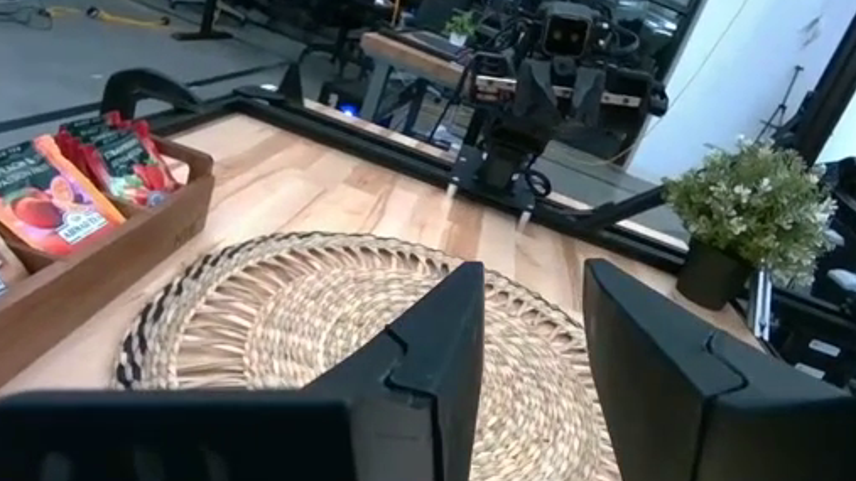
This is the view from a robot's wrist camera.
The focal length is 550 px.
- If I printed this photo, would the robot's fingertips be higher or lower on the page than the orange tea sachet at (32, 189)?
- In the photo, the robot's fingertips appear lower than the orange tea sachet at (32, 189).
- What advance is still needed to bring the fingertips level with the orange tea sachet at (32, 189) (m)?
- The orange tea sachet at (32, 189) is 0.193 m ahead.
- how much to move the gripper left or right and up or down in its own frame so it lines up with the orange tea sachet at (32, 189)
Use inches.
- The sideways and vertical offset from the gripper's axis to the orange tea sachet at (32, 189) is 10.7 in left and 1.9 in down.
